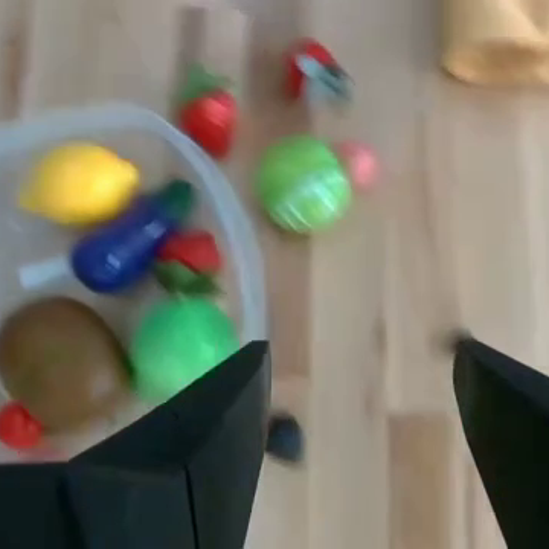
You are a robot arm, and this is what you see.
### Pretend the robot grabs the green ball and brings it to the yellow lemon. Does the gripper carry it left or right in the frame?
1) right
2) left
2

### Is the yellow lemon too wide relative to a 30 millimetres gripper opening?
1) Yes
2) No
1

